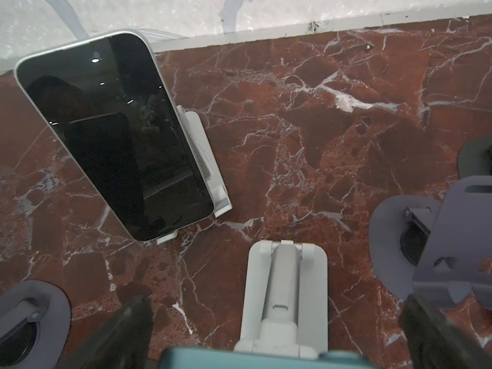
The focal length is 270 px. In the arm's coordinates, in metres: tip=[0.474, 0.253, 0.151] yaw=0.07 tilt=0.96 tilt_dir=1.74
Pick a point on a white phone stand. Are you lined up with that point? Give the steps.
White phone stand: at (284, 285)
Going straight down, the gripper lands at: (289, 305)
Error right in the image ≈ -0.003 m
Error up in the image ≈ 0.012 m
Image right, in the arm's axes = (cos(yaw), sin(yaw)) = (cos(0.07), sin(0.07)) = (0.998, 0.070)
Image up, in the arm's axes = (-sin(yaw), cos(yaw)) = (-0.070, 0.998)
Move = error right × image right + error up × image up = -0.003 × (0.998, 0.070) + 0.012 × (-0.070, 0.998) = (-0.004, 0.012) m
Target = tip + move = (0.474, 0.253) + (-0.004, 0.012) = (0.470, 0.265) m
Length of the move = √((-0.004)² + 0.012²) = 0.013 m
Lined up (within 0.02 m)? 0.013 < 0.02, so yes
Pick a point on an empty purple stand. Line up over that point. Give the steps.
Empty purple stand: at (478, 235)
Going straight down, the gripper lands at: (289, 305)
Error right in the image ≈ 0.109 m
Error up in the image ≈ 0.031 m
Image right, in the arm's axes = (cos(yaw), sin(yaw)) = (cos(0.07), sin(0.07)) = (0.998, 0.070)
Image up, in the arm's axes = (-sin(yaw), cos(yaw)) = (-0.070, 0.998)
Move = error right × image right + error up × image up = 0.109 × (0.998, 0.070) + 0.031 × (-0.070, 0.998) = (0.107, 0.039) m
Target = tip + move = (0.474, 0.253) + (0.107, 0.039) = (0.581, 0.292) m
Length of the move = √(0.107² + 0.039²) = 0.114 m
Already lined up (within 0.02 m)? 0.114 ≥ 0.02, so no
